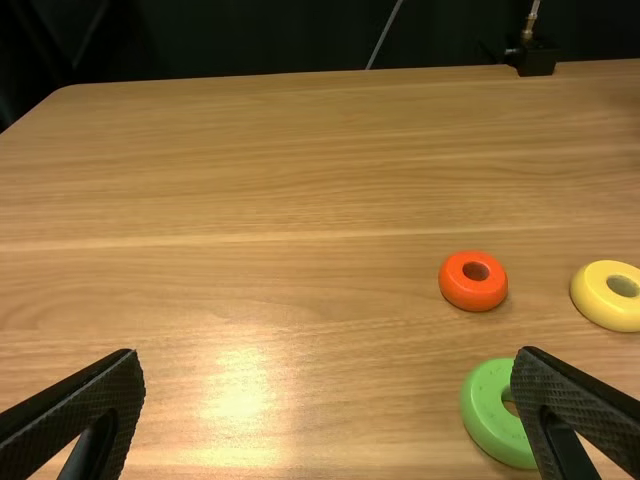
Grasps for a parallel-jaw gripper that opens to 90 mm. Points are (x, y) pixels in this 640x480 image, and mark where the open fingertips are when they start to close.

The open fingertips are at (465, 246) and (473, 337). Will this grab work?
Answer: Yes

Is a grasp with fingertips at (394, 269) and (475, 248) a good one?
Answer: No

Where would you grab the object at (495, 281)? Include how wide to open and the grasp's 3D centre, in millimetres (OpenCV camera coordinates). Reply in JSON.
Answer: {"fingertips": [[422, 273], [521, 305]], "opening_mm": 65, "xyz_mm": [98, 34, 260]}

